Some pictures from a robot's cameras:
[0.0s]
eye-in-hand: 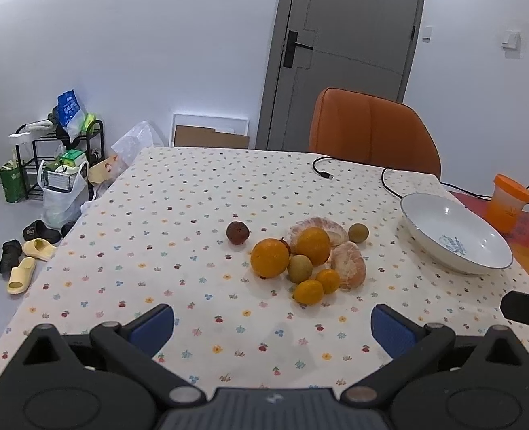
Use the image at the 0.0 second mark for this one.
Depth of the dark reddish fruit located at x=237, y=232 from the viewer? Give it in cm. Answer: 33.1
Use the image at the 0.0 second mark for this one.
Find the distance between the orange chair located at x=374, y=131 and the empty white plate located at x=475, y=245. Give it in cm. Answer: 48.6
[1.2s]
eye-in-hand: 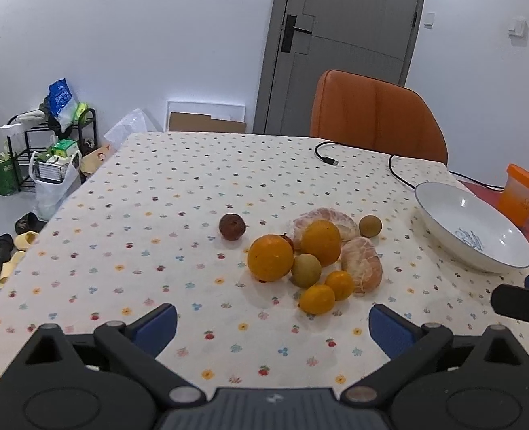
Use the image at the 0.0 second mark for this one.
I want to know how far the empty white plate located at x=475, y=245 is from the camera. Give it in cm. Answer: 40.6
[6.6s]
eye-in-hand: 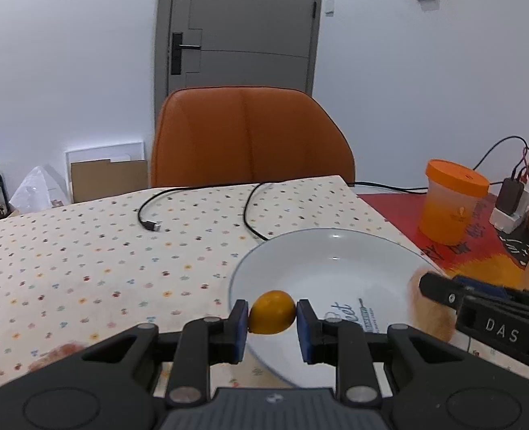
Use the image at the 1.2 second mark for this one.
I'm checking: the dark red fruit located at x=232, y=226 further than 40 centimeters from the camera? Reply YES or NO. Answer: NO
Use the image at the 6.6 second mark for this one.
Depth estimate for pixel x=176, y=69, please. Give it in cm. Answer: 136.1
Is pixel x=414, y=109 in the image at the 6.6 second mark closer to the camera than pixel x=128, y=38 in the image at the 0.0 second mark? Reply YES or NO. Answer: YES
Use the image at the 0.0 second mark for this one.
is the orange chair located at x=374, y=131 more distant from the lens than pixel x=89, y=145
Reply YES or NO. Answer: NO
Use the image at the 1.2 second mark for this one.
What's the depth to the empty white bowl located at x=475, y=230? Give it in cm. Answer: 37.8
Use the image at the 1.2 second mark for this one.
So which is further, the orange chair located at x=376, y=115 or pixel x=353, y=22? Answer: pixel x=353, y=22
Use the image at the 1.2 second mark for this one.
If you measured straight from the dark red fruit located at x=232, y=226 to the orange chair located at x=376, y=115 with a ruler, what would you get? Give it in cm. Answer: 63.0
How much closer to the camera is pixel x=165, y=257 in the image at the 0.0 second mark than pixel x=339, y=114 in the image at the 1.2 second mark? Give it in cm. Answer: 34.2
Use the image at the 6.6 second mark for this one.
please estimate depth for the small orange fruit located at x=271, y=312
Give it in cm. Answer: 13.7
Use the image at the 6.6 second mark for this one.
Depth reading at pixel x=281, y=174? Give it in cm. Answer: 66.9
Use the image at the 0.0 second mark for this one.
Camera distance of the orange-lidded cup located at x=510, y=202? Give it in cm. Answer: 47.1
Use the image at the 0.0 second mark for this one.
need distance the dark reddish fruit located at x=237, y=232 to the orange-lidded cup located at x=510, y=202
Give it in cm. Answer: 55.6
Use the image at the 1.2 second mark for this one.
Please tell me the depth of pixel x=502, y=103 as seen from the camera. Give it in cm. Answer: 86.8
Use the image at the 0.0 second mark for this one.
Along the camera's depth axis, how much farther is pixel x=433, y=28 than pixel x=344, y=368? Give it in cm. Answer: 108.5
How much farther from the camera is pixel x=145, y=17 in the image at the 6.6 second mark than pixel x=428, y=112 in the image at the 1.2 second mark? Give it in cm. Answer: 44.2
